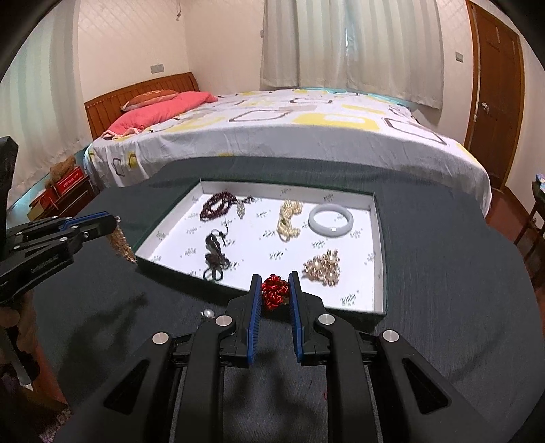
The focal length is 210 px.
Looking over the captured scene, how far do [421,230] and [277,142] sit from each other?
1.398 feet

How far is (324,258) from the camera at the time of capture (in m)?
0.236

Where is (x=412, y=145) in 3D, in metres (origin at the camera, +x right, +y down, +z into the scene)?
(0.348, -0.210, 0.416)

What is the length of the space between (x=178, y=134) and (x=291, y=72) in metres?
1.404

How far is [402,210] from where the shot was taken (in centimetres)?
32.8

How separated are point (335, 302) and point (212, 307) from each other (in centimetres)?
13.7

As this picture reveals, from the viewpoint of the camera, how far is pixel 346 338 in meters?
0.064

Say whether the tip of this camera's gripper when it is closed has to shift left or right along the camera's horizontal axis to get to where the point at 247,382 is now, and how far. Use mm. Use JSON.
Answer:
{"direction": "left", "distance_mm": 27}

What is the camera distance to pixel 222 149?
0.609 metres

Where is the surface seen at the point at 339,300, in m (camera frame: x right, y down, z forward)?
(0.070, 0.079, 0.211)

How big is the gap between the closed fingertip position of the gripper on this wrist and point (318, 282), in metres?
0.117

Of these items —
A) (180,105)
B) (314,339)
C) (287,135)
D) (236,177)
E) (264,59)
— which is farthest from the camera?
(264,59)

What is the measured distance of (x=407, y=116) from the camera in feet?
3.141

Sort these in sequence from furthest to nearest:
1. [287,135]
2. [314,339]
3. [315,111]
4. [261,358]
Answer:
[315,111] → [287,135] → [261,358] → [314,339]

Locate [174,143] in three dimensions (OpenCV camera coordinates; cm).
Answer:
(-37.2, -31.5, 66.5)

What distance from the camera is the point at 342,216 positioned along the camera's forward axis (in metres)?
0.317

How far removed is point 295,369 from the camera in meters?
0.161

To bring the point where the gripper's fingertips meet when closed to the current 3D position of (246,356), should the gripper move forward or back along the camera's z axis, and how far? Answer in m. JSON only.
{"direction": "back", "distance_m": 0.069}

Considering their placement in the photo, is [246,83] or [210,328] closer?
[210,328]

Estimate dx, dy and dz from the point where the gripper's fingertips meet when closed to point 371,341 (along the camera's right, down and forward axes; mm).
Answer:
(36, 7, -63)

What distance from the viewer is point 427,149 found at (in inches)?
15.87

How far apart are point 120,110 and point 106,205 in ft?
4.335

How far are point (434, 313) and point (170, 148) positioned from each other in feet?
2.842

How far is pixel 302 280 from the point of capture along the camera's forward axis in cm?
23.6

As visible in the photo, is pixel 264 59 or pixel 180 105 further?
pixel 264 59

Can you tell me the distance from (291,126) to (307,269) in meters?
0.429

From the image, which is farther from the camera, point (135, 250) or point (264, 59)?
point (264, 59)
